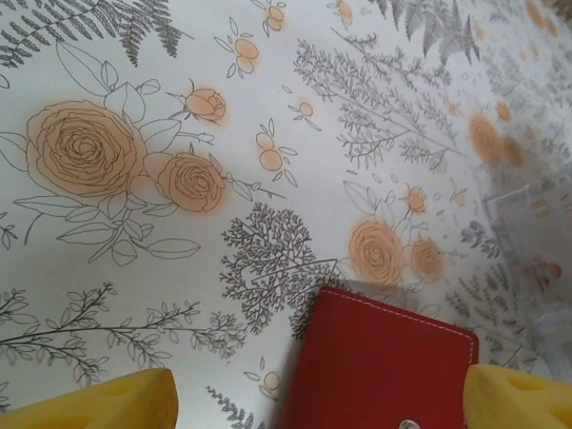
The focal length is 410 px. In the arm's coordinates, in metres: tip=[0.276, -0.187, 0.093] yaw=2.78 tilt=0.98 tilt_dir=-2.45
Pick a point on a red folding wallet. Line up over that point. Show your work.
Red folding wallet: at (380, 366)
Spot straight below the gripper: (195, 385)
Gap right in the picture ≈ 0.067 m
Gap up in the picture ≈ 0.006 m
Picture right, in the arm's axes = (cos(yaw), sin(yaw)) = (cos(2.78), sin(2.78)) = (-0.935, 0.354)
Picture up, in the arm's axes = (-sin(yaw), cos(yaw)) = (-0.354, -0.935)
Move = gap right × picture right + gap up × picture up = 0.067 × (-0.935, 0.354) + 0.006 × (-0.354, -0.935) = (-0.065, 0.018) m
Target = tip + move = (0.276, -0.187) + (-0.065, 0.018) = (0.211, -0.169) m
Distance to move = √((-0.065)² + 0.018²) = 0.067 m
Lined up before the move (within 0.02 m)? 0.067 ≥ 0.02, so no
